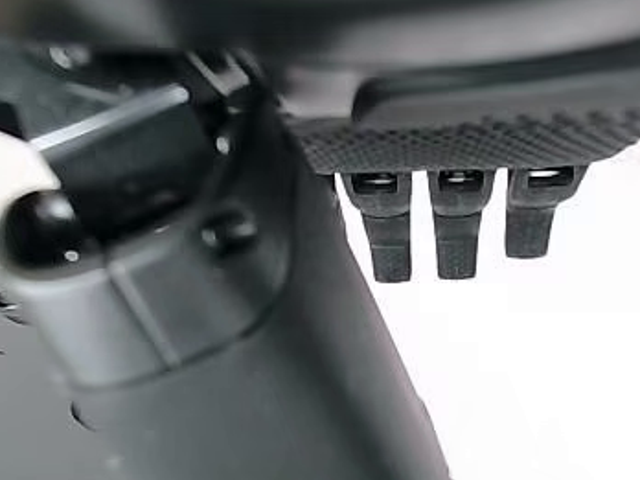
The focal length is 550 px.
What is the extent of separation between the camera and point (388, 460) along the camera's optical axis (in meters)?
0.065

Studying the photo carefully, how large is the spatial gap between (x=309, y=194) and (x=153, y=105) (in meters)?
0.018

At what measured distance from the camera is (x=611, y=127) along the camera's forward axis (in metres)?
0.078

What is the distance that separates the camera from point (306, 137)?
0.083m

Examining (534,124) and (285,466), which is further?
(534,124)

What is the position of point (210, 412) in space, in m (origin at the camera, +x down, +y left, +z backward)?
(0.018, 0.012, -0.058)

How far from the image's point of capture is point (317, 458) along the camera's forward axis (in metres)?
0.061

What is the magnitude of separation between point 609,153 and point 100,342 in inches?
3.20

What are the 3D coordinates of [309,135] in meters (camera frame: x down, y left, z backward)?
(-0.015, 0.001, -0.082)

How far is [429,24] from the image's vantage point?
0.055m

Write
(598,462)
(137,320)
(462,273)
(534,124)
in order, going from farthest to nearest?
(598,462) → (462,273) → (534,124) → (137,320)

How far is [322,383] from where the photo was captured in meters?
0.060

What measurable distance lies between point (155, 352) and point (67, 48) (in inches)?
1.18

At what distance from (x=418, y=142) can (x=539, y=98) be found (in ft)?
0.109

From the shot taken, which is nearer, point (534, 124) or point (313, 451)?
point (313, 451)

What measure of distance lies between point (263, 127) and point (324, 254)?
15 mm

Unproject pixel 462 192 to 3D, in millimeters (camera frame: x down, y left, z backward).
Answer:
(-13, -39, -153)

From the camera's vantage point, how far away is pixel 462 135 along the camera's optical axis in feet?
0.305

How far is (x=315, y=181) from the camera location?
6.7cm

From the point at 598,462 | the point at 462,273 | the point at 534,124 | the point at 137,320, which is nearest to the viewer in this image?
the point at 137,320

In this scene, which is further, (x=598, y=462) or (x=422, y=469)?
(x=598, y=462)

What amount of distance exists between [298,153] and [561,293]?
22.39 inches

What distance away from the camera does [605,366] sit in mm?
522
